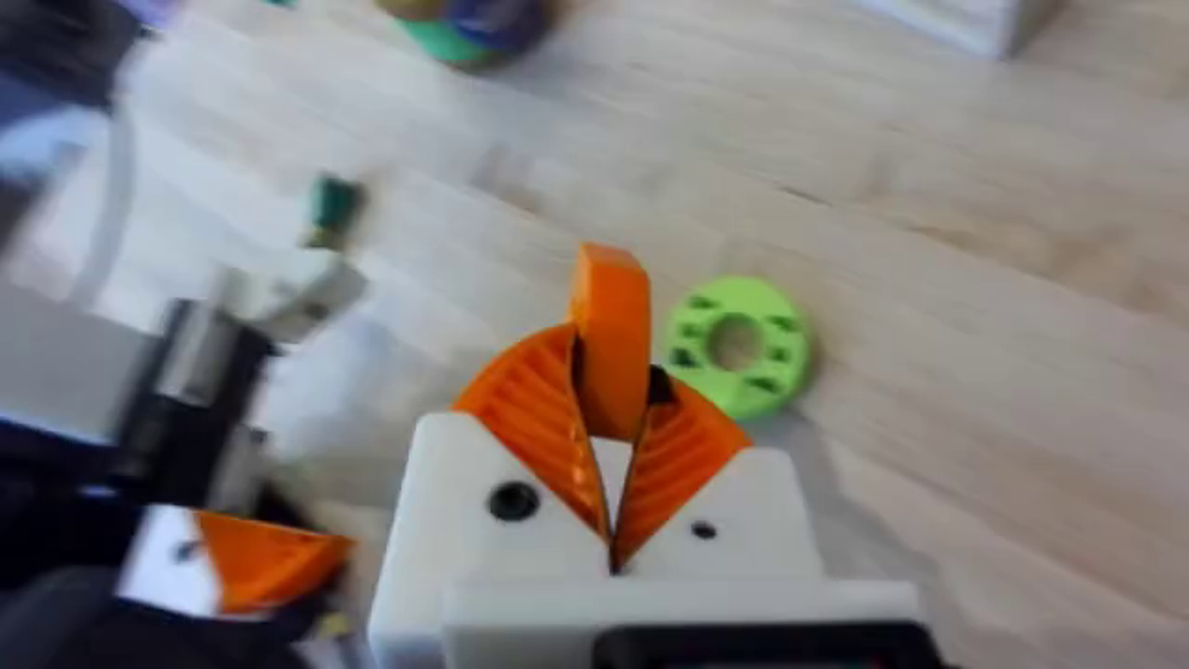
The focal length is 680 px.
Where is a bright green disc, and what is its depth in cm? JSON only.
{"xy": [736, 303], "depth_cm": 42.0}
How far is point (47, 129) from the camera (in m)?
0.953
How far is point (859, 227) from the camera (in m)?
0.427
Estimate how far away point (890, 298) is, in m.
0.406
